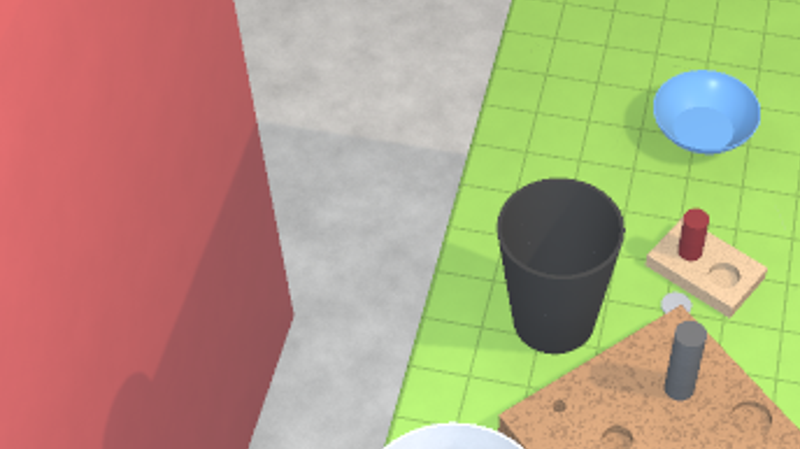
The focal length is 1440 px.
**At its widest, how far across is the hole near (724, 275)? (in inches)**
0.9

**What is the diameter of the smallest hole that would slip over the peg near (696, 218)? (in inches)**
0.7

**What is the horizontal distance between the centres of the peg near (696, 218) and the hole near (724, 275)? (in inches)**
1.3

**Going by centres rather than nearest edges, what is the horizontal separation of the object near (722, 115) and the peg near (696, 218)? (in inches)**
5.1

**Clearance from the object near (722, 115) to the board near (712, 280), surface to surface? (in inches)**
2.3

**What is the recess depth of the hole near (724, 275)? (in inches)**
0.3

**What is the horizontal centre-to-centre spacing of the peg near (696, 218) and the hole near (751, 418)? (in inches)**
6.1

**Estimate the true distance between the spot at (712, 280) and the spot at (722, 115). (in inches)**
6.4

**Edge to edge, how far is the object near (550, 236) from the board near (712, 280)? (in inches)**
2.1

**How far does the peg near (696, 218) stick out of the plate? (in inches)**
1.5

